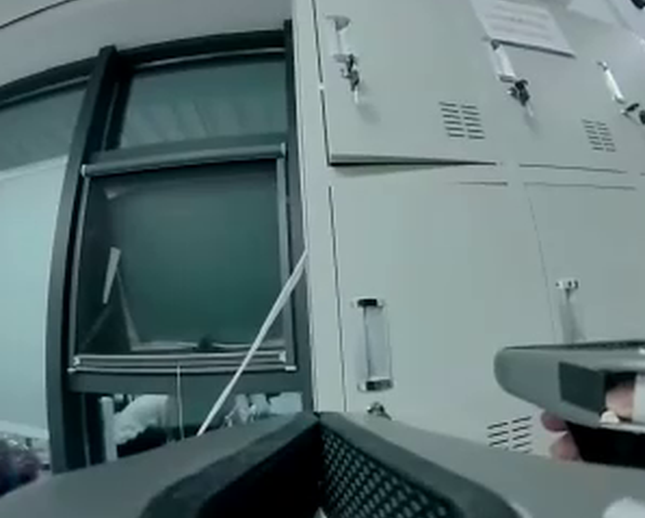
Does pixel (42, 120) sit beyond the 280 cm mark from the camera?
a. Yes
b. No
b. No
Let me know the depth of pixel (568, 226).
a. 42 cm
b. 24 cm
a. 42 cm
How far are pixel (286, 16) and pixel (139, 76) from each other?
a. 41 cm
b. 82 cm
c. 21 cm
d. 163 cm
b. 82 cm
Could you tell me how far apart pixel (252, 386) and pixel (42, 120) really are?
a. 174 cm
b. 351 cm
a. 174 cm
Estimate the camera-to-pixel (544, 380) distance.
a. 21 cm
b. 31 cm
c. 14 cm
c. 14 cm
